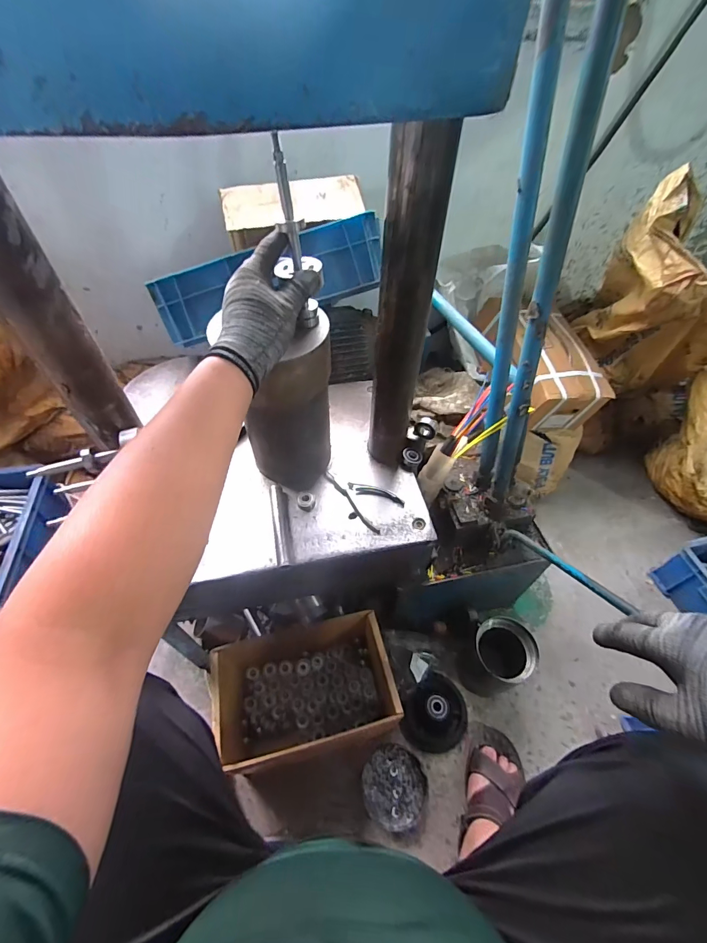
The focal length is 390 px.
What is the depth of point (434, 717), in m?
0.771
